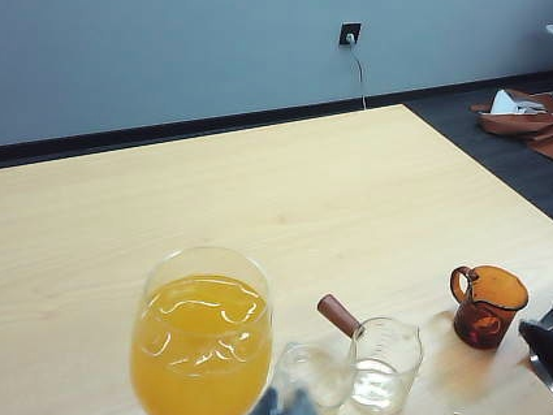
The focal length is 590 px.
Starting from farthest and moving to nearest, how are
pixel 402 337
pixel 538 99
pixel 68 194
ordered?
1. pixel 538 99
2. pixel 68 194
3. pixel 402 337

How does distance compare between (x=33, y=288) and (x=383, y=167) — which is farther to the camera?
(x=383, y=167)

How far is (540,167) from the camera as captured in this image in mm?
2497

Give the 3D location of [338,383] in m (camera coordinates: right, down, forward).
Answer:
(0.055, 0.153, 0.520)

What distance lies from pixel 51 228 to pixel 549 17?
2.938 meters

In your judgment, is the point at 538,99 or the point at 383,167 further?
the point at 538,99

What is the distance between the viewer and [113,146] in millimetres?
2152

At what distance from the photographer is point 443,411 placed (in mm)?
508

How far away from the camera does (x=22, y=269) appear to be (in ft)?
1.921

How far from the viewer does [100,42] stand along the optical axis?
1899mm

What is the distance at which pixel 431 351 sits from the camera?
0.559 meters

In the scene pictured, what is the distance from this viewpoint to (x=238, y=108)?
7.731 feet

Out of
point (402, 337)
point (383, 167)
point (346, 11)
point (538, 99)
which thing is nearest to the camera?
point (402, 337)

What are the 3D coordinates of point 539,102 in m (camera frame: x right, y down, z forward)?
(1.322, -0.530, 2.845)

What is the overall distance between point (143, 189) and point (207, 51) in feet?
4.951

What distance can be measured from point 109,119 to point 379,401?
177.6 centimetres

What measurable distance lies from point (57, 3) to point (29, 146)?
1.613 feet

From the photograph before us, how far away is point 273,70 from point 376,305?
1842mm

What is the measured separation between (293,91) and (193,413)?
87.25 inches

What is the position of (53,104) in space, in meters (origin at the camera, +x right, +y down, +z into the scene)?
(-0.703, -0.330, 1.962)

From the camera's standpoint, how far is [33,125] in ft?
6.492

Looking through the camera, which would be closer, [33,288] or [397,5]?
[33,288]

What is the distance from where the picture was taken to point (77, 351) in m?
0.520
